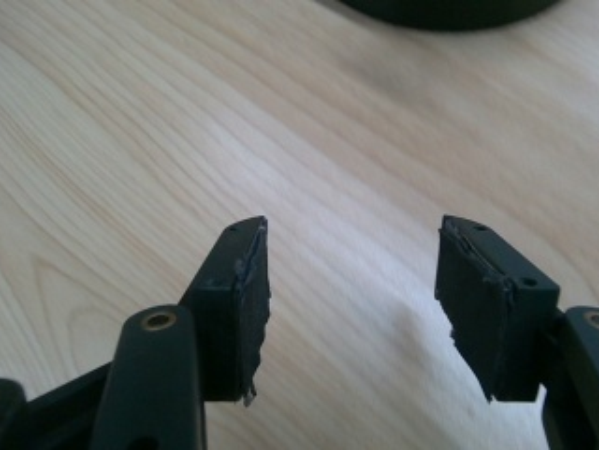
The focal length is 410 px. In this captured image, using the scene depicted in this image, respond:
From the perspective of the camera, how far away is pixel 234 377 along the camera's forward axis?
0.076 metres

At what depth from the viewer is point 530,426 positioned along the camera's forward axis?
121mm

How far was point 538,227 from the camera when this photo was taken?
0.474ft

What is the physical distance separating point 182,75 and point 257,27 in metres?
0.045

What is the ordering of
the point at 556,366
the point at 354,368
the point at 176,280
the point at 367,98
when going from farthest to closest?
the point at 367,98 → the point at 176,280 → the point at 354,368 → the point at 556,366

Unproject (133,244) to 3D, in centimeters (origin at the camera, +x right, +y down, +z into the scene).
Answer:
(-6.5, 0.8, 16.5)

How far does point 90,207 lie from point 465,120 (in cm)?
16.1

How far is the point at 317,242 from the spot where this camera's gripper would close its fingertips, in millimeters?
43

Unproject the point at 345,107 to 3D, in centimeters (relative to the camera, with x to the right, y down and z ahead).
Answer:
(2.0, -5.1, 17.7)

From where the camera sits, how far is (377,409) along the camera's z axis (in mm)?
129

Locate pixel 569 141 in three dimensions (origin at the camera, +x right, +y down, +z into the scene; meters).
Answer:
(0.108, -0.033, 0.157)

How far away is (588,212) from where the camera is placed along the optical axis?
144mm

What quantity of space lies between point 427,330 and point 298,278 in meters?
0.049

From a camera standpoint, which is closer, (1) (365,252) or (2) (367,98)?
(1) (365,252)

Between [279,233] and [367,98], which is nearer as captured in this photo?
[279,233]

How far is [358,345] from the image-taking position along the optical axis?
0.137 m

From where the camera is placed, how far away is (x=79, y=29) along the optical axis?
0.222 meters

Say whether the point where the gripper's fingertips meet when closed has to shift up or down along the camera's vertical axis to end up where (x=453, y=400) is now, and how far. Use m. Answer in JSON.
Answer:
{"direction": "down", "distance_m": 0.049}

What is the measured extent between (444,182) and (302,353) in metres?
0.084

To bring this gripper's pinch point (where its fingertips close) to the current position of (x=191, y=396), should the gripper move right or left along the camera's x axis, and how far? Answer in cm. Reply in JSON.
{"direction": "left", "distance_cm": 2.8}

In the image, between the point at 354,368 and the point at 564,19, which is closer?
the point at 354,368

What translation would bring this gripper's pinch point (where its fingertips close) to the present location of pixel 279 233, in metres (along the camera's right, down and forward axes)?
(-0.022, -0.003, 0.046)

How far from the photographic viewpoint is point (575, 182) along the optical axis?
0.491 feet

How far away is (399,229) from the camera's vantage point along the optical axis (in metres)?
0.152

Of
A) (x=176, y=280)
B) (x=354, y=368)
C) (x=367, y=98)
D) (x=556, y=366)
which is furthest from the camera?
(x=367, y=98)
